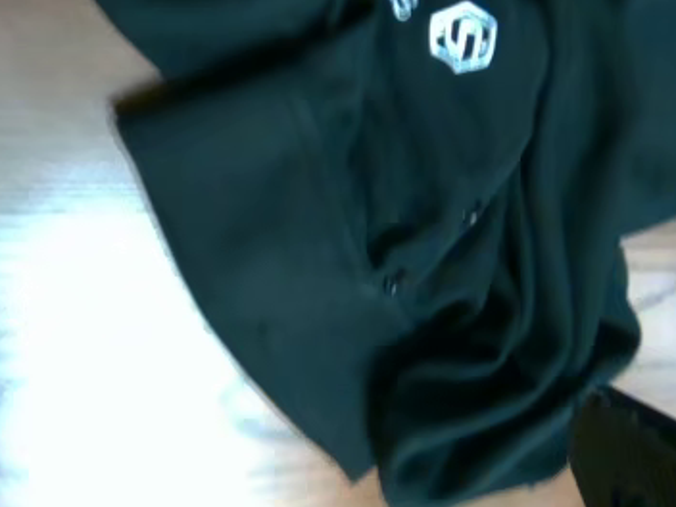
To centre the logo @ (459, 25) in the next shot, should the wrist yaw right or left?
Right

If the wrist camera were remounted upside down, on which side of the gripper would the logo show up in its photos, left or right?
Left

